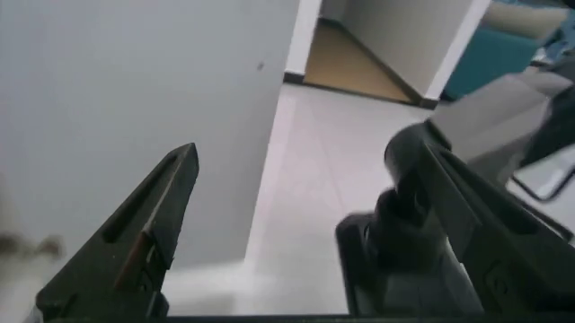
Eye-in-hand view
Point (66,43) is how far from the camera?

31.1 cm.

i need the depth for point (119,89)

34.9 cm.

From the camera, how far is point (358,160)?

133.7 cm.

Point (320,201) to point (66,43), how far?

84.9 cm.

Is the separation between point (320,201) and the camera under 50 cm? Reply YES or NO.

NO.

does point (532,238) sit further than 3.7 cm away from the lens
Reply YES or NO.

YES.

